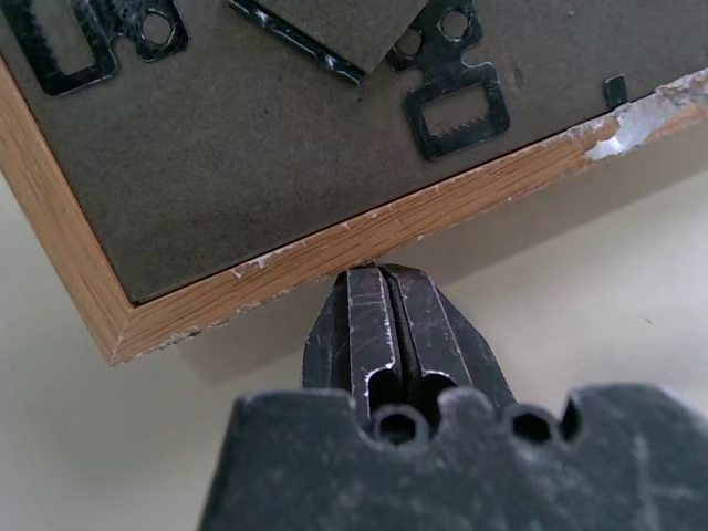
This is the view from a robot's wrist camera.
### the depth at the spot at (295,481)? [cm] Roughly is fine.
4 cm

### What's the camera's distance to the spot at (439,356)? [cm] Roughly is fine.
7 cm

### Please verify whether the lens is less than 5.2 cm from the spot at (96,69). Write 1 for yes and 0 for no.
0

### How far into the scene is the spot at (304,232), counting from the camera? [cm] Roughly is fine.
10 cm

### How much distance lies between the spot at (239,249) and the spot at (439,356), point to point? [cm] Roughly is fine.
5 cm

### Measure the spot at (262,145) to the spot at (295,481), straight line. [cm] Roughly is fine.
7 cm

### what depth is the spot at (262,145) at
[cm] Roughly is fine.
10 cm

